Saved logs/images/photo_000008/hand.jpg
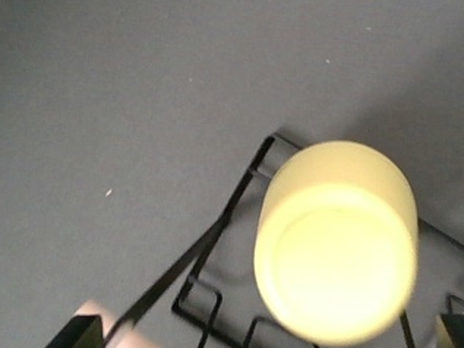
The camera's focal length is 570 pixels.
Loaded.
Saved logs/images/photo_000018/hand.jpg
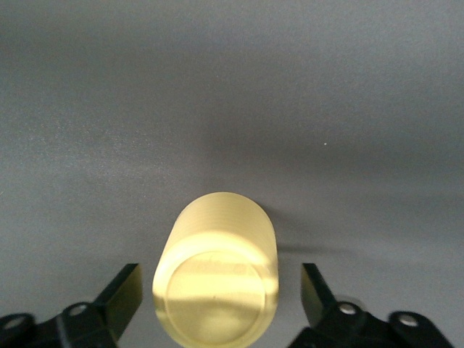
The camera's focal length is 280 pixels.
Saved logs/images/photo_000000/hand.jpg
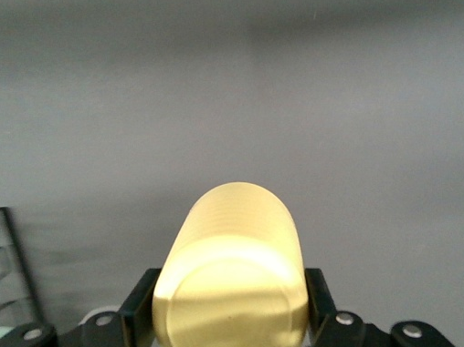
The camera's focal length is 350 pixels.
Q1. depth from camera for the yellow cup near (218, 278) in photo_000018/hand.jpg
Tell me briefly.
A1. Close to 0.118 m.

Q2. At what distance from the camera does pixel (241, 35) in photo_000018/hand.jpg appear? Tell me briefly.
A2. Around 0.193 m.

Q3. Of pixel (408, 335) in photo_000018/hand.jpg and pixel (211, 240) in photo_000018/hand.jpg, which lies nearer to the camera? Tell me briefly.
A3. Pixel (408, 335) in photo_000018/hand.jpg, it seems.

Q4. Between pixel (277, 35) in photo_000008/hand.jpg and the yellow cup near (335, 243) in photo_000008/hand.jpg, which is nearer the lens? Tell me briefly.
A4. The yellow cup near (335, 243) in photo_000008/hand.jpg is nearer.

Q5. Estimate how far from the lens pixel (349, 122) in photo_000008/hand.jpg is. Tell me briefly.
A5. Looks like 0.335 m.

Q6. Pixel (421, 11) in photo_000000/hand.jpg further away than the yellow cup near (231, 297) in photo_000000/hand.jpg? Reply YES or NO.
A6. YES

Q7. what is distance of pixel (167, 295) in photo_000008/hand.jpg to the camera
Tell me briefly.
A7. Maybe 0.374 m.

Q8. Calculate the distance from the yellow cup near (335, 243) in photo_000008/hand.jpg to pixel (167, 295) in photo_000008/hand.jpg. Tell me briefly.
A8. My estimate is 0.203 m.

